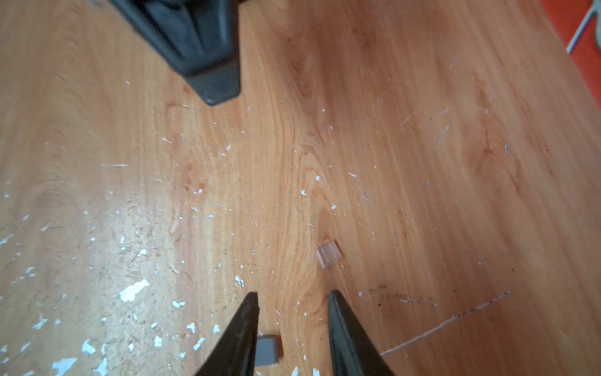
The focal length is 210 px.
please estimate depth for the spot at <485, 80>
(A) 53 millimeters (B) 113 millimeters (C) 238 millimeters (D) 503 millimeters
(C)
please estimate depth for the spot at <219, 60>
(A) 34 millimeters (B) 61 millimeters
(B)
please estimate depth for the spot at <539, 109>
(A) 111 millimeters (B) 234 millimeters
(B)
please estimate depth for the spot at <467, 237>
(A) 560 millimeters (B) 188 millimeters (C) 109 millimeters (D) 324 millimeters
(B)
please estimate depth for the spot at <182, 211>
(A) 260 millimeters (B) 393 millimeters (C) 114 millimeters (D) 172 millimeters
(D)
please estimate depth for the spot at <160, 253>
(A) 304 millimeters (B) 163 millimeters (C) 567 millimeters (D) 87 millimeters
(B)
